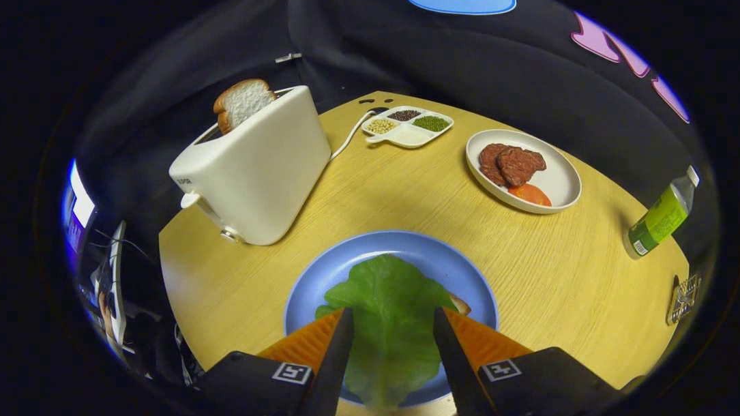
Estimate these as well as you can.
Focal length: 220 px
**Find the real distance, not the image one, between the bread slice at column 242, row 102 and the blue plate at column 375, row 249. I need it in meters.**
0.29m

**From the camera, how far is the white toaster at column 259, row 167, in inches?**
9in

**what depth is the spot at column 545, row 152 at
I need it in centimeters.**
31cm

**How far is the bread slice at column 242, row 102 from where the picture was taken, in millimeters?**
239mm

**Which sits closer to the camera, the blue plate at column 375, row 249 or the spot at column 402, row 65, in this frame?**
the blue plate at column 375, row 249

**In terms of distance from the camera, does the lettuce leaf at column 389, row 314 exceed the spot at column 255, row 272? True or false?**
false

